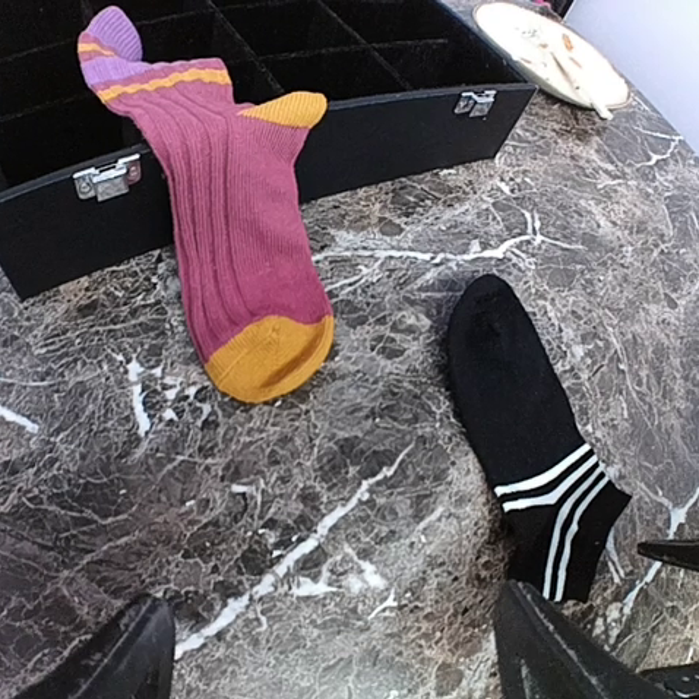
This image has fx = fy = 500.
If the gripper moved a little to the left in this view, would it get closer to the sock at (559, 497)? No
If the wrist turned the camera toward the sock at (559, 497), would it be turning left or right? Right
